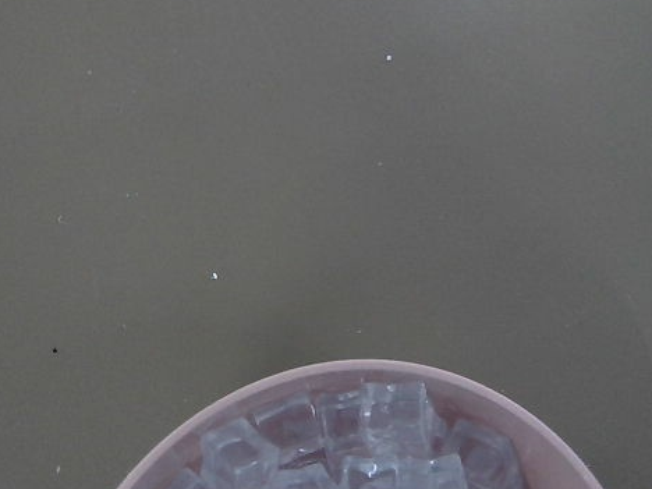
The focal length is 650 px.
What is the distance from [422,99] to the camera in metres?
0.351

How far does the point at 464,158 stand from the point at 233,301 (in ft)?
0.471

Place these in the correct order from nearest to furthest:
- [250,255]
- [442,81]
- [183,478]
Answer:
[183,478]
[250,255]
[442,81]

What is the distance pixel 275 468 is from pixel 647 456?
19.8cm

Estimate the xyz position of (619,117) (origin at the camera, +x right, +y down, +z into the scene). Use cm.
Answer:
(16.4, -7.1, 35.6)

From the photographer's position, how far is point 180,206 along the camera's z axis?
331 mm

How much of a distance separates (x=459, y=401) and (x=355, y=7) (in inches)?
8.91

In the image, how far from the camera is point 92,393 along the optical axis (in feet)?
1.022

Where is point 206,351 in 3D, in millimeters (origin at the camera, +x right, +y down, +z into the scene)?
(-58, 52, 319)

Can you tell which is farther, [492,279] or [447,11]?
[447,11]

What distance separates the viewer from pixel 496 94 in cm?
35.4

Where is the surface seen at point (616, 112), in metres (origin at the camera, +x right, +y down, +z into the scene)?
(0.163, -0.074, 0.357)

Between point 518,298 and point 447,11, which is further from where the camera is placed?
point 447,11

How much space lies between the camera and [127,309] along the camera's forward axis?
32.0 centimetres

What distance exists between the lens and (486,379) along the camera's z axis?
0.325 m

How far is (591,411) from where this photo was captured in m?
0.325

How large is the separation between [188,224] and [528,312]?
18.0 centimetres

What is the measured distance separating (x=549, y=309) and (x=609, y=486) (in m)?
0.092

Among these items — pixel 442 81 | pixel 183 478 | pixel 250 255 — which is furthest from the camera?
pixel 442 81

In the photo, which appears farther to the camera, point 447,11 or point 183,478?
point 447,11

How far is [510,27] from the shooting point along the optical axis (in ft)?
1.189

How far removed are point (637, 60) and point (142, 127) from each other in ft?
0.910

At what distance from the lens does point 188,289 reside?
0.324 metres
